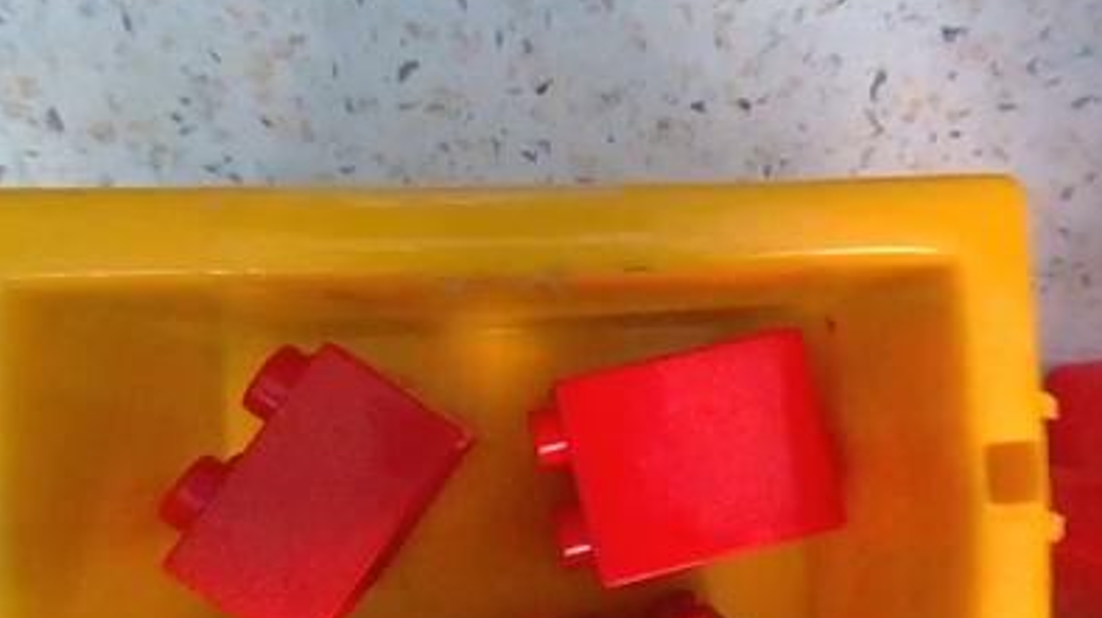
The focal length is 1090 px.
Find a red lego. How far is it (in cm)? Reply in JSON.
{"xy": [295, 527], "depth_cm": 12.2}
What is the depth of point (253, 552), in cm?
12.1
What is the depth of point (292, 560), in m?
0.122
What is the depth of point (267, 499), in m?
0.122
